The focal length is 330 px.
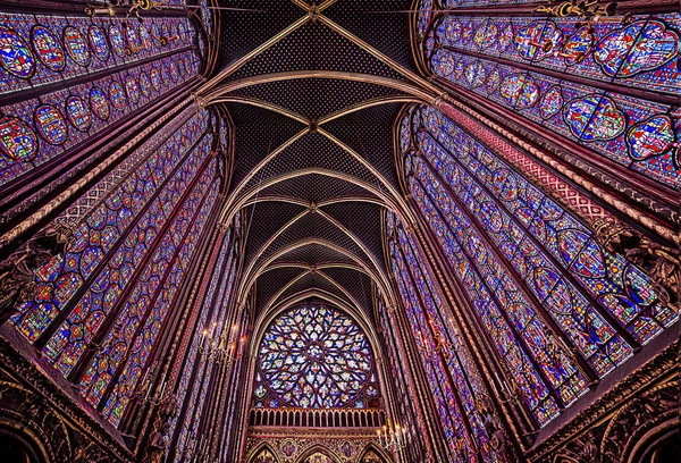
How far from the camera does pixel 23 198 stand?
14.8 ft

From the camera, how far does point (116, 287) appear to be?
698 cm

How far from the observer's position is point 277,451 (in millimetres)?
15305

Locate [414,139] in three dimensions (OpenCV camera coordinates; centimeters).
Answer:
(311, -387, 1375)

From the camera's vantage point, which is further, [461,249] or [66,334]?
[461,249]

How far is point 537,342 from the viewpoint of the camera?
6.94 metres

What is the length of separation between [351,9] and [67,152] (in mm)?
10228

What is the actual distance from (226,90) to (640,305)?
1229 centimetres

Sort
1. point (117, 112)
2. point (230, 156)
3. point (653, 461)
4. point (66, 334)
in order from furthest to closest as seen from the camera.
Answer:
point (230, 156)
point (117, 112)
point (66, 334)
point (653, 461)

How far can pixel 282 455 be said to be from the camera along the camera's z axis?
1520 centimetres

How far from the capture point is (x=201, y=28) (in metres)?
10.8

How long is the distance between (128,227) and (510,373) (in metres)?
9.29

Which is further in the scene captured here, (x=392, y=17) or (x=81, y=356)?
(x=392, y=17)

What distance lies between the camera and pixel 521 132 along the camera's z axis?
6.94m

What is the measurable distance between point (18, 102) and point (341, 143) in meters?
11.2

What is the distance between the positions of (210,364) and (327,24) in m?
13.1

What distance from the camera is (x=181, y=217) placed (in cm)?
1010

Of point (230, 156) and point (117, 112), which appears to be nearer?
point (117, 112)

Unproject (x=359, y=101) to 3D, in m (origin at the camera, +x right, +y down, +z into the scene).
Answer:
(0.78, -5.43, 13.76)

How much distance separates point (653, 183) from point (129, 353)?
994cm

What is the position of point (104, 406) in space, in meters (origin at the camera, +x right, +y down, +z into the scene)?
(-4.51, 3.36, 6.30)

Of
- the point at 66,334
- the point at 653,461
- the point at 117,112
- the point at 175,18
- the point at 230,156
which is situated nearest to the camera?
the point at 653,461

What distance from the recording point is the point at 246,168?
14.6 m
